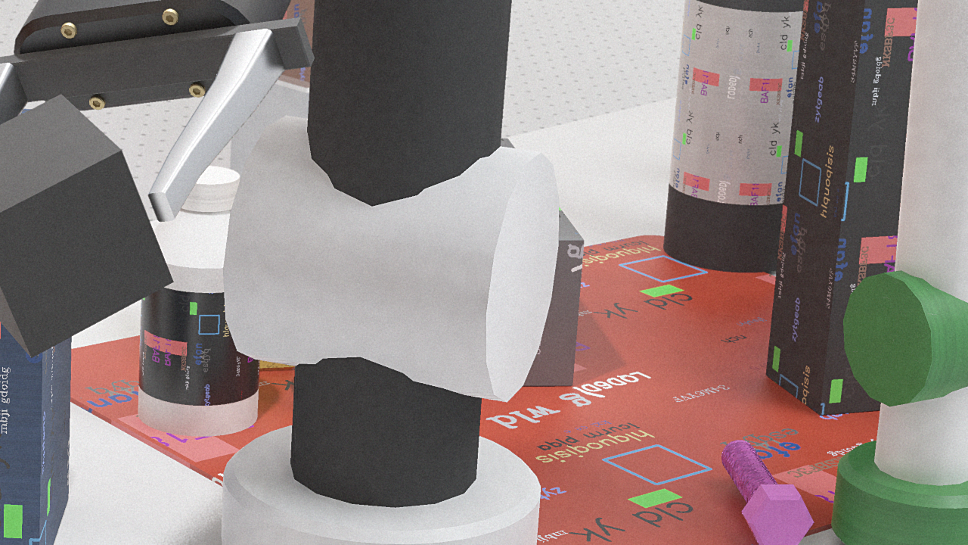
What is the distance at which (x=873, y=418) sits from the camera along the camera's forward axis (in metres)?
1.313

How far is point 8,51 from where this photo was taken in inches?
177.55

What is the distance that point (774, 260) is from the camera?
5.023ft

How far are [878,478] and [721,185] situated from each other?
395 millimetres

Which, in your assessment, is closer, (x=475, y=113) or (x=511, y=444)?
(x=475, y=113)

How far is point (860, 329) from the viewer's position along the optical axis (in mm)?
1138

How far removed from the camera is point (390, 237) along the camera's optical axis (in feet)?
3.394

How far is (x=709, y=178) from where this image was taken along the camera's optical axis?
4.965 feet

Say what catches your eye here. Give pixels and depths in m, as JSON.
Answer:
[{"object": "bolt", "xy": [766, 498], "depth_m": 1.143}]

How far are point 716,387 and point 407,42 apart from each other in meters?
0.377

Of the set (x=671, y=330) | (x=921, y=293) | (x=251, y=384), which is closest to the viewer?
(x=921, y=293)

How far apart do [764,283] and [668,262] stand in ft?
0.194

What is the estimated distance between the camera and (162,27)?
0.824 metres

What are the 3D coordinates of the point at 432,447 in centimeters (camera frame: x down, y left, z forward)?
(7.0, 2.0, 107.5)

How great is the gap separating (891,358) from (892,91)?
0.191 m

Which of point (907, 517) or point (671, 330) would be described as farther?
point (671, 330)

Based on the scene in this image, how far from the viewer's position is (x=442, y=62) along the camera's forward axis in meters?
1.028

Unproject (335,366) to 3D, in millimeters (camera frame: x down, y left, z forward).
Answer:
(37, 59, 1066)
